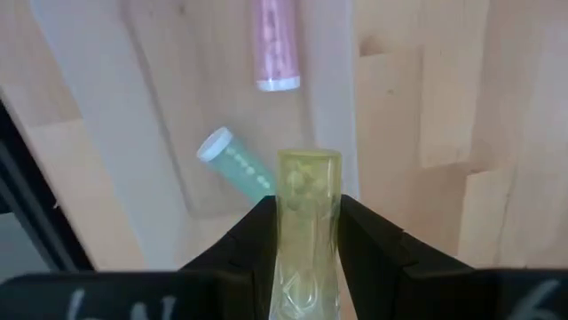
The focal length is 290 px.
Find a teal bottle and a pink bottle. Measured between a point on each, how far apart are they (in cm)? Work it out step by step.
Teal bottle: at (236, 167), depth ≈ 20.1 cm
Pink bottle: at (276, 44), depth ≈ 18.6 cm
Difference across the image ≈ 8.5 cm
Depth difference = 20.1 - 18.6 = 1.5 cm
Straight-line distance = sqrt(difference across the image^2 + depth difference^2) = sqrt(8.5^2 + 1.5^2) = 8.6 cm
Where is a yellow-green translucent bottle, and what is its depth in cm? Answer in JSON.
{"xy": [309, 186], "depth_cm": 9.7}
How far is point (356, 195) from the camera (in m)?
0.239
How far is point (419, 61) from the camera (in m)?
0.203
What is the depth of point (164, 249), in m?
0.235
